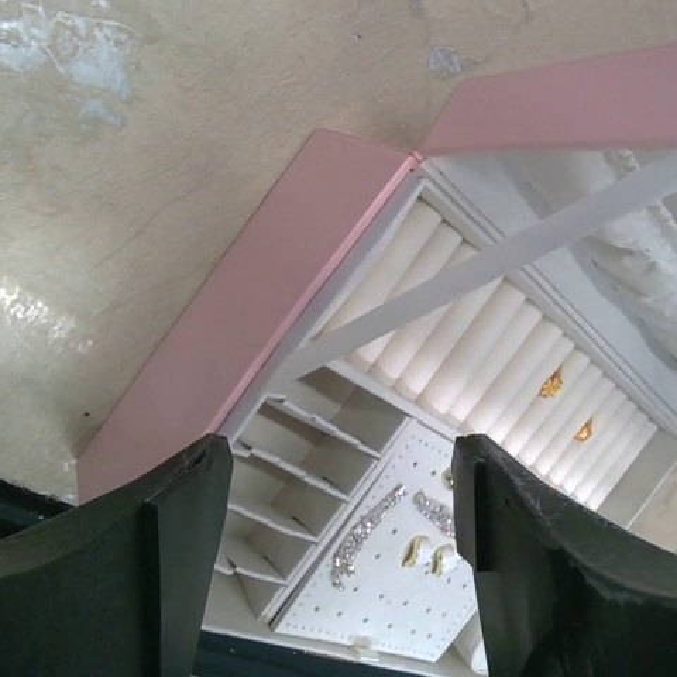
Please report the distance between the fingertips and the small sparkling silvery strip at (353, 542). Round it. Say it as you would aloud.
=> ten centimetres
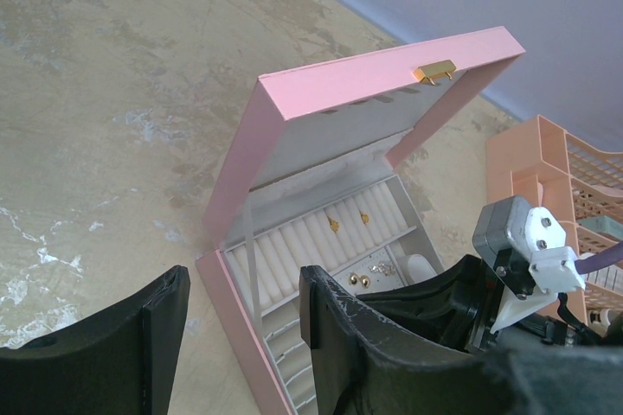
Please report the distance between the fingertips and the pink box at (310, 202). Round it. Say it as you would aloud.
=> twenty-two centimetres
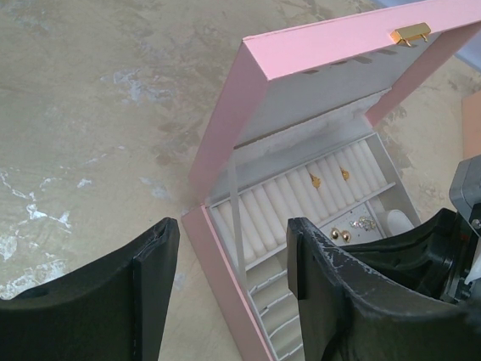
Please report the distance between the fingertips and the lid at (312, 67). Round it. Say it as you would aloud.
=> nine centimetres
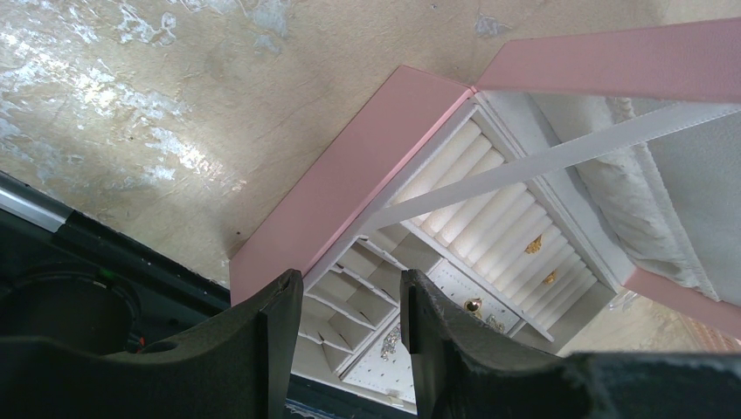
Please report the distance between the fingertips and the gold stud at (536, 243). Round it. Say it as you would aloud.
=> fifteen centimetres
